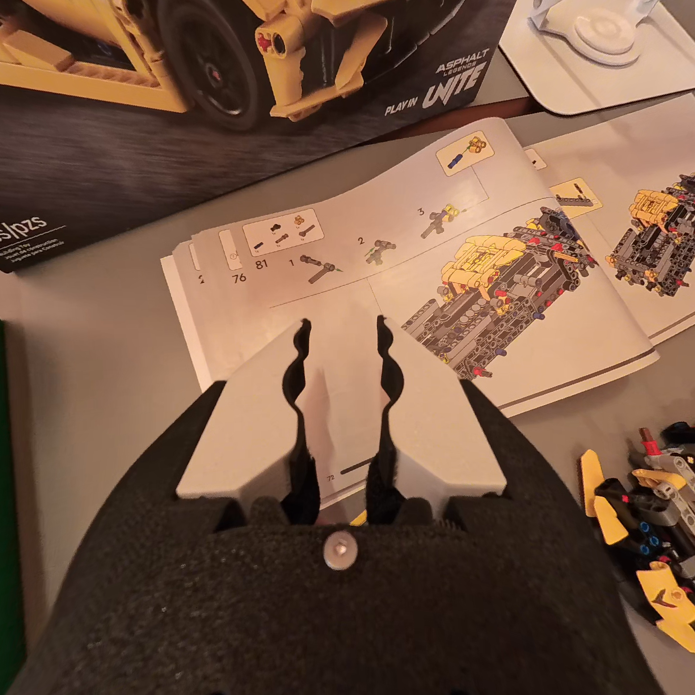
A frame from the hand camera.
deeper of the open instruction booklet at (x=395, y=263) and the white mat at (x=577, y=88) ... white mat
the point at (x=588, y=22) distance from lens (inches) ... 12
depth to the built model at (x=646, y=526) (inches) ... 6
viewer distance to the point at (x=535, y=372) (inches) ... 7
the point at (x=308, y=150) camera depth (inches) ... 9
